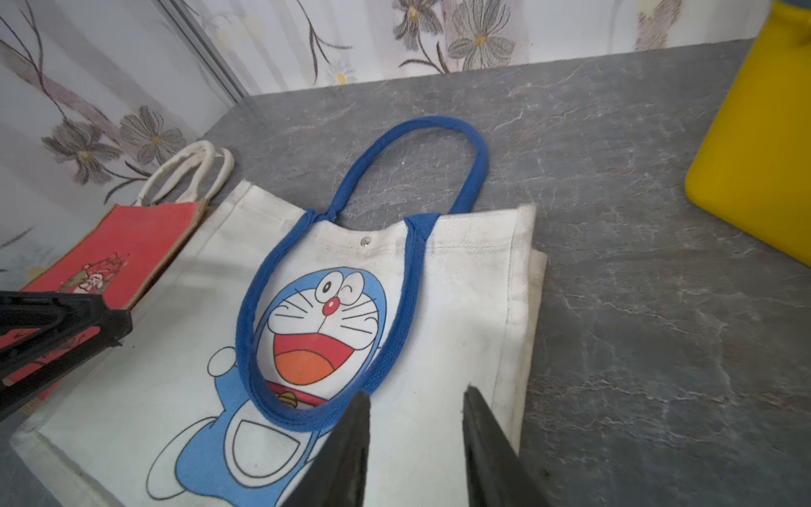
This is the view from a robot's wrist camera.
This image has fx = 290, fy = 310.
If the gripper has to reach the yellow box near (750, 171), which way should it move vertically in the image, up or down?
Up.
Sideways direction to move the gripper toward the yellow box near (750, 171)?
Right.
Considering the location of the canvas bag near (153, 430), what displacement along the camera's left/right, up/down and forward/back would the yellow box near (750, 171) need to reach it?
0.410 m left, 0.175 m down and 0.042 m forward.
